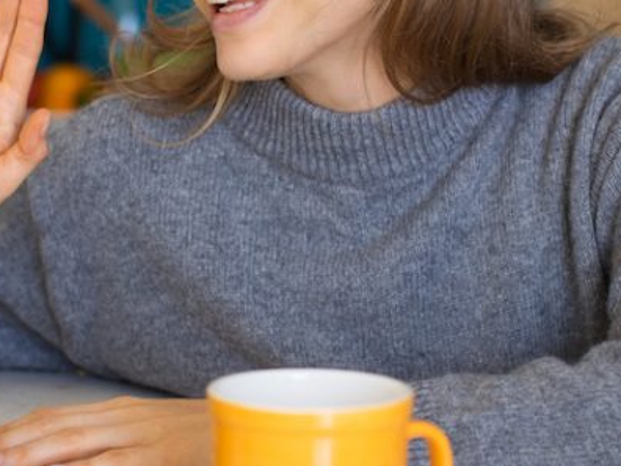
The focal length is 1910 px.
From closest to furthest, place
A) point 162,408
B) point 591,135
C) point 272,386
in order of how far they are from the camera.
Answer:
point 272,386 < point 162,408 < point 591,135

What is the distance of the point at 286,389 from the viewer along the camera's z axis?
908 mm

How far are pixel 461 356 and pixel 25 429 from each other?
1.30 ft

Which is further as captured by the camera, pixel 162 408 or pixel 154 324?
pixel 154 324

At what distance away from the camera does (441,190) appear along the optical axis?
4.47 feet

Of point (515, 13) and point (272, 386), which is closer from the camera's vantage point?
point (272, 386)

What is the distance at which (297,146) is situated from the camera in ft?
4.60

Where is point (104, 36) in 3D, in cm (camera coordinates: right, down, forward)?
(-43, -41, 399)

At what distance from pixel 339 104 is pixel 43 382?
0.30 m

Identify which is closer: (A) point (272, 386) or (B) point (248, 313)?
(A) point (272, 386)

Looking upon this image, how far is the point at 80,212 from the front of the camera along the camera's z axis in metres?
1.46

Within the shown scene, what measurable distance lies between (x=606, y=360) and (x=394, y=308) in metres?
0.25

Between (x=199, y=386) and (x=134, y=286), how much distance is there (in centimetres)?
9

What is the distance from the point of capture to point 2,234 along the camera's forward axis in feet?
4.87

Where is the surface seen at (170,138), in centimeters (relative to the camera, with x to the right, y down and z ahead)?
(-11, -7, 147)

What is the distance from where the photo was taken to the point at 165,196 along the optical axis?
4.71 ft

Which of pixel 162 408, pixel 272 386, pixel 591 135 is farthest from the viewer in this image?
pixel 591 135

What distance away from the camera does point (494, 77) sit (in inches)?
55.0

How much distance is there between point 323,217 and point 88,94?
2.17 m

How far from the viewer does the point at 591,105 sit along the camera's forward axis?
133cm

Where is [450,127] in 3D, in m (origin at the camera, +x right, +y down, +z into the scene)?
(0.10, -0.08, 1.38)

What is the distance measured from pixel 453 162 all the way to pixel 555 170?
8 cm

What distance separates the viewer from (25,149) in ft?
4.09
